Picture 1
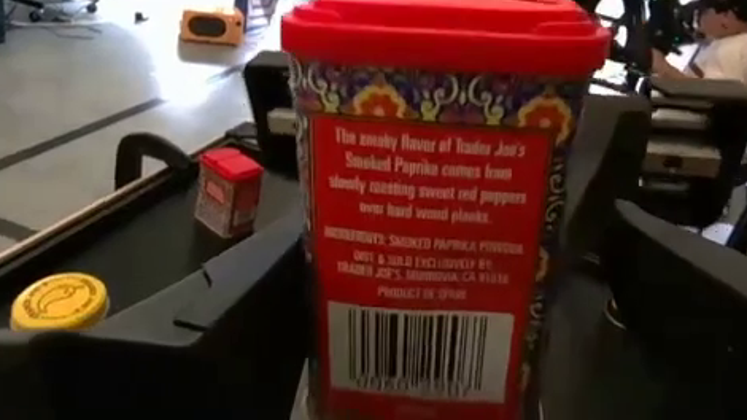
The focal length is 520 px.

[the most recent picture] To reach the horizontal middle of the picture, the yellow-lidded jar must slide right.
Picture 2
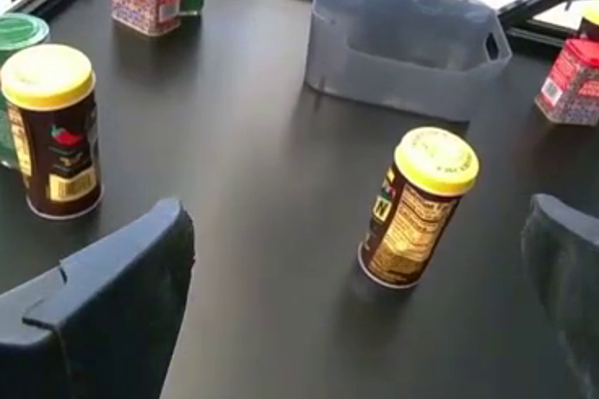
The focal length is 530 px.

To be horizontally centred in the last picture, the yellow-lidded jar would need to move left.
